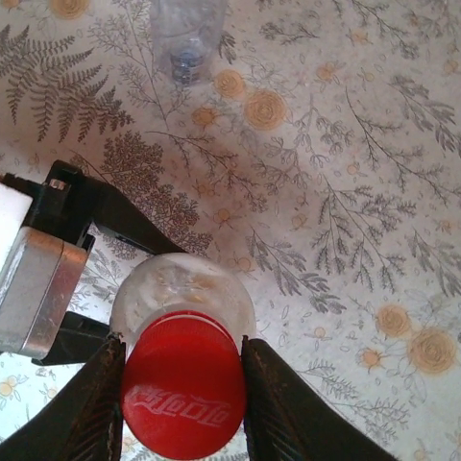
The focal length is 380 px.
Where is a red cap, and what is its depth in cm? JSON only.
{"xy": [183, 398], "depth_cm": 8.4}
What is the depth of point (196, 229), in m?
0.336
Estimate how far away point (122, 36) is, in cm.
35.2
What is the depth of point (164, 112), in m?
0.345
